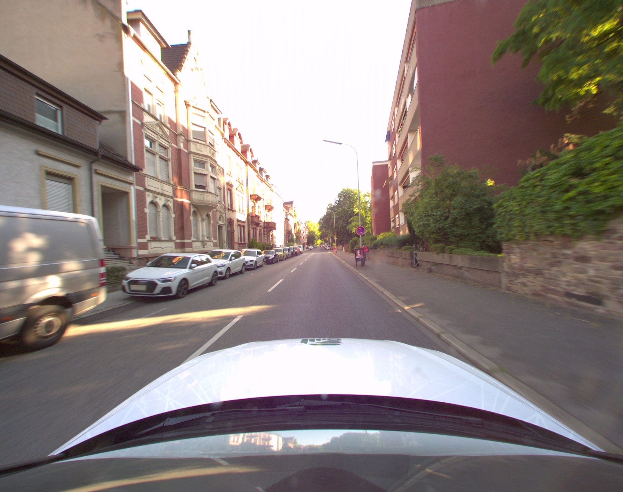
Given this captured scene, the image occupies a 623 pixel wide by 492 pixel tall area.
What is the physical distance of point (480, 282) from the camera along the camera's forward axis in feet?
25.0

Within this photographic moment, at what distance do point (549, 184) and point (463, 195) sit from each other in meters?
4.62

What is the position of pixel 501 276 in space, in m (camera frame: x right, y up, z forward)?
(5.14, -0.81, 6.53)

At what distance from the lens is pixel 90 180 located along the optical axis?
11225 mm

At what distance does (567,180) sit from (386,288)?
5074 mm

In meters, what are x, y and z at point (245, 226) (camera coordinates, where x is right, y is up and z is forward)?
(-8.78, 2.48, 32.85)

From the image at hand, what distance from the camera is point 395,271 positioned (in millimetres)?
12371

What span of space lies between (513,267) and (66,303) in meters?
10.2

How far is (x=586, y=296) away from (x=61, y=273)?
958cm

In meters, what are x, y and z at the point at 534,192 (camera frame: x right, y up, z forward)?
(4.89, 1.16, 5.27)

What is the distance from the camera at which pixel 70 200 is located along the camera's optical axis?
10.4 meters

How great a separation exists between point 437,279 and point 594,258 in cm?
497

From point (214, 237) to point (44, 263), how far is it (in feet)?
63.0

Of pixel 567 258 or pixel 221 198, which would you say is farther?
pixel 221 198

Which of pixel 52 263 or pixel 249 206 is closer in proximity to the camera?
pixel 52 263

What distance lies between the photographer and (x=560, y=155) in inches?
186

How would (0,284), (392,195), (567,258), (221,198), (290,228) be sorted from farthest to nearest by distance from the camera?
(290,228), (392,195), (221,198), (567,258), (0,284)

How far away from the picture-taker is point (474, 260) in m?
7.75

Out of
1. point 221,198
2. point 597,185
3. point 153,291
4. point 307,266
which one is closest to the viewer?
point 597,185

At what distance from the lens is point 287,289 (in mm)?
8687

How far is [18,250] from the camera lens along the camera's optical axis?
12.9 ft

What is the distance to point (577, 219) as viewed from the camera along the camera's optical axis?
4453mm

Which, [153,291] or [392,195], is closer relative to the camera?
[153,291]
